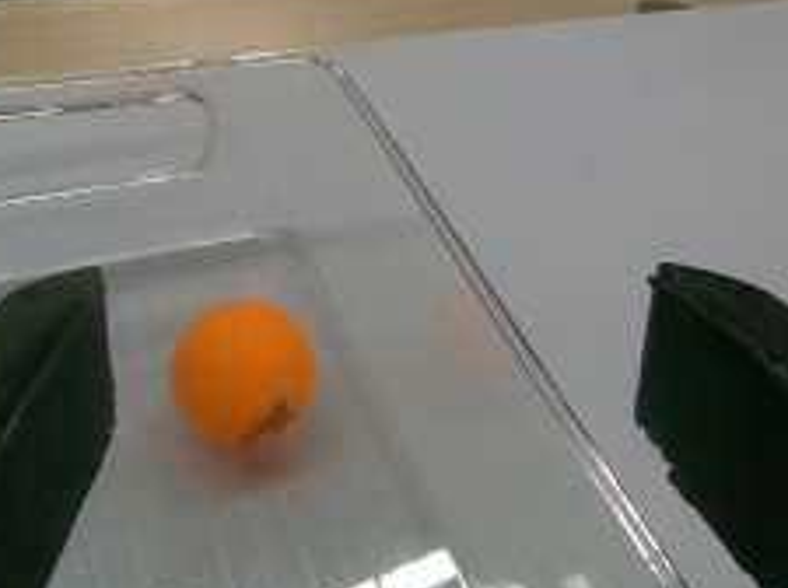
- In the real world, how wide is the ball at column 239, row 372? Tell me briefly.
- For the ball at column 239, row 372, the width is 4.0 centimeters.
